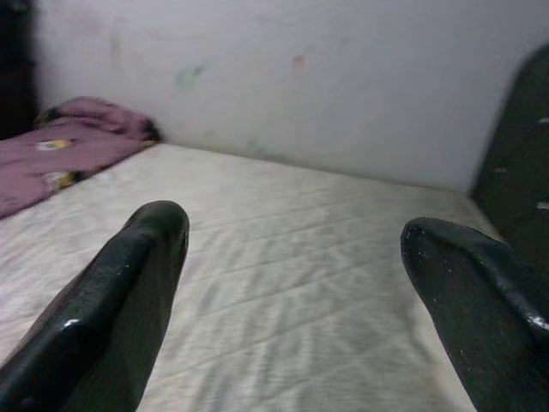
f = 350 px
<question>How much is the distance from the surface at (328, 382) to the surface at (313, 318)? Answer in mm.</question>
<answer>around 129 millimetres</answer>
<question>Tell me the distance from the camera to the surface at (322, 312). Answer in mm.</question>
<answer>around 663 millimetres</answer>
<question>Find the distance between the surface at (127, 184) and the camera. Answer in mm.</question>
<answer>around 1051 millimetres</answer>
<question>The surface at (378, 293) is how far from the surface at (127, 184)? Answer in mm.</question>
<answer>around 778 millimetres</answer>
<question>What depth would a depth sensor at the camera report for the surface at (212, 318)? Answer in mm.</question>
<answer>around 621 millimetres</answer>
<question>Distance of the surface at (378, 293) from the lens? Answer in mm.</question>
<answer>around 733 millimetres</answer>
